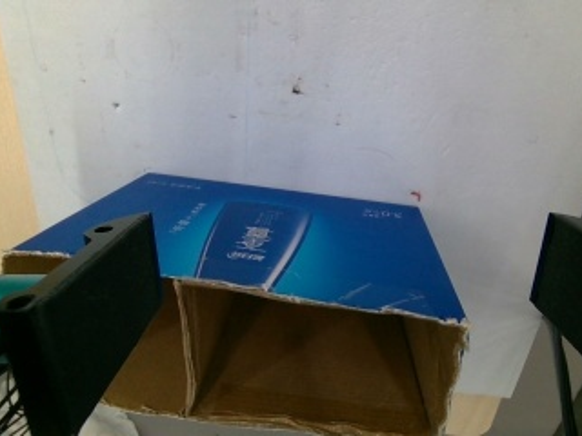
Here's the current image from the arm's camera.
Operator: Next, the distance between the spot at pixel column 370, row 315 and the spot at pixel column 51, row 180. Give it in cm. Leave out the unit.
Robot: 32.0
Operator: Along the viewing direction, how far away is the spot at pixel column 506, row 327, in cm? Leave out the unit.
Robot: 38.8
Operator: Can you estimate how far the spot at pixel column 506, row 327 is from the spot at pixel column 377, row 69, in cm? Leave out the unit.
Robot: 28.6
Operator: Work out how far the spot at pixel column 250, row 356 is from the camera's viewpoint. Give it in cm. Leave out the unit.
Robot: 29.5
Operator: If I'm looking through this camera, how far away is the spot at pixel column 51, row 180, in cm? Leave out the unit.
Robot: 38.0
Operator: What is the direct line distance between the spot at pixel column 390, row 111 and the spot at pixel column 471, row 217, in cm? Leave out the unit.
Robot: 12.2
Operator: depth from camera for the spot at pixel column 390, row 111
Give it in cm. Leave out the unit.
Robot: 31.9
